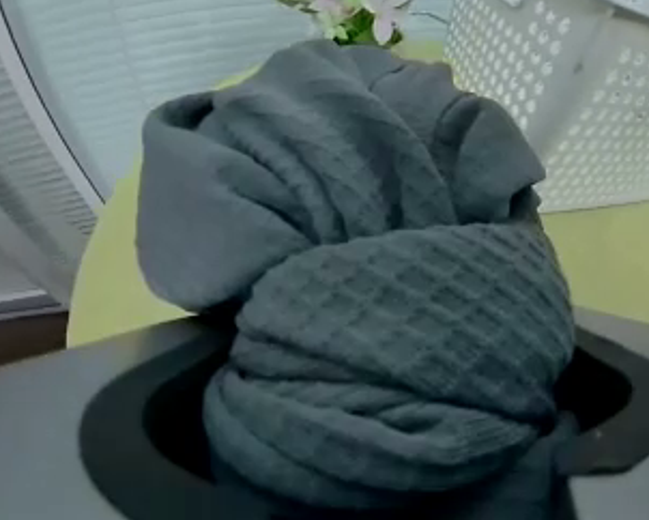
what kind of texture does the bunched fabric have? it has a raised, waffle-like diamond pattern on part of it, with smoother areas elsewhere.
Please report the distance between the lens and the cloth at column 402, row 336. (Unit: inches) Digits only. 2.9
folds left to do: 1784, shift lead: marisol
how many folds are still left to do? 1784 folds
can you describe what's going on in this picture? a bunched-up bluish-grey cloth fills the middle of the view, with grey and black parts around its base. behind it there's a yellow-green surface with a white basket full of holes and some pale pink flowers. pale slatted blinds are in the background.
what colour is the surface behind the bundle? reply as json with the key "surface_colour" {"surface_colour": "yellow-green"}
How far apart are the cloth at column 402, row 336 and the spot at pixel column 632, row 289 in real space, point to point in inches? Digits only. 11.8
